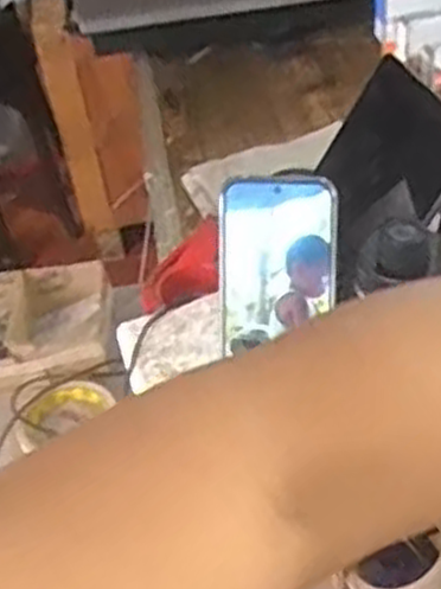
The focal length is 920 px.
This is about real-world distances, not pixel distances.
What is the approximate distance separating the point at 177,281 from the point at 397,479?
741 mm

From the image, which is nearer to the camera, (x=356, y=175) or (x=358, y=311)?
(x=358, y=311)

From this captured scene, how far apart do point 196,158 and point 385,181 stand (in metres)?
0.45

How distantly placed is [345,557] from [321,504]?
30 millimetres

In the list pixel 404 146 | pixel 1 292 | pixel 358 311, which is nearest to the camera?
pixel 358 311

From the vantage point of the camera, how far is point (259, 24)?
1.62m

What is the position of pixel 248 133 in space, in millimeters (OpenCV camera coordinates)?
(42, -238, 1374)

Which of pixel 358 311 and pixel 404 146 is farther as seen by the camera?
pixel 404 146

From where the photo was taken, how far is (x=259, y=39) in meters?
1.60

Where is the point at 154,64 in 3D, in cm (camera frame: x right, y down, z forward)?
(-10.9, -38.8, 158.5)

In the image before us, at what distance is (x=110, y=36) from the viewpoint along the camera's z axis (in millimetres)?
1542

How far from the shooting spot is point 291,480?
0.28 metres

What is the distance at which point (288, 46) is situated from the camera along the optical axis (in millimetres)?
1554

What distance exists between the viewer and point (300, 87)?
1.49m

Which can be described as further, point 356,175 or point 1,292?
point 1,292

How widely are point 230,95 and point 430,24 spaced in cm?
69.1

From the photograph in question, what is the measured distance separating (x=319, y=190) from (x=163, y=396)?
35.1cm

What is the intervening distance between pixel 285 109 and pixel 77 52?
954 mm

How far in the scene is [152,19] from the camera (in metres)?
1.57

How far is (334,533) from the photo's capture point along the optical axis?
29.1 cm

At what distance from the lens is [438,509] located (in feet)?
1.04

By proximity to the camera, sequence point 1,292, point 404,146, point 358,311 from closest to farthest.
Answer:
point 358,311 < point 404,146 < point 1,292

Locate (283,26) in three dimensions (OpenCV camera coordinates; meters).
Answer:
(0.110, -0.457, 1.584)
